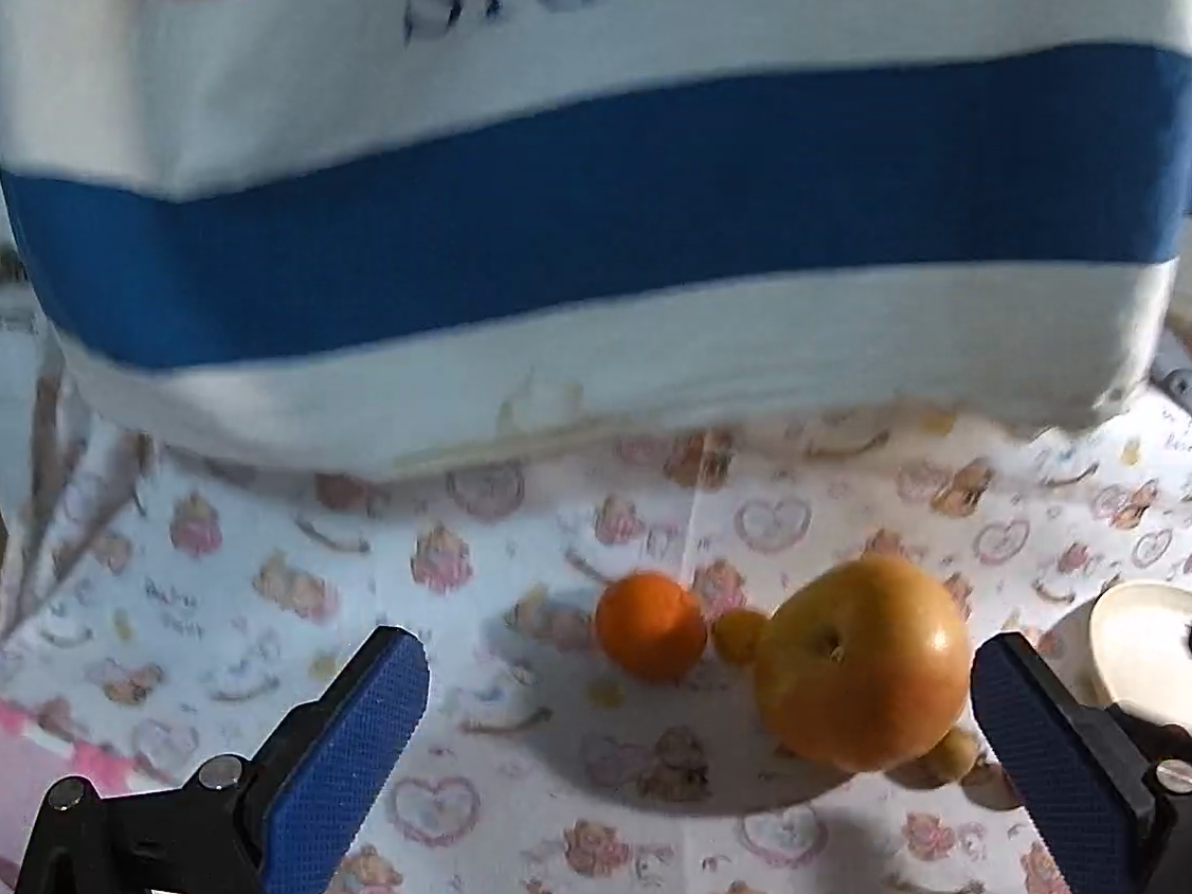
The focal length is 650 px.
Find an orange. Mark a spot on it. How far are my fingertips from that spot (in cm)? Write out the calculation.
Where the fingertips would meet: at (693, 615), depth ≈ 13.1 cm
Orange: at (647, 625), depth ≈ 26.3 cm
Ahead = object depth − fingertip depth = 26.3 − 13.1 = 13.2 cm
Right of the fingertips ≈ -1.9 cm
Down from the fingertips ≈ 4.0 cm
Distance = √(ahead² + right² + down²) = √(13.2² + (-1.9)² + 4.0²) = 13.9 cm
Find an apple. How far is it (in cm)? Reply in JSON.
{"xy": [865, 658], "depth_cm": 20.9}
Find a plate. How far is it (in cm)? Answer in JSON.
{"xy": [1141, 658], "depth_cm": 31.3}
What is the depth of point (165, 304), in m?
0.150
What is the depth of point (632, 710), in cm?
26.4
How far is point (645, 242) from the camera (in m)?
0.187
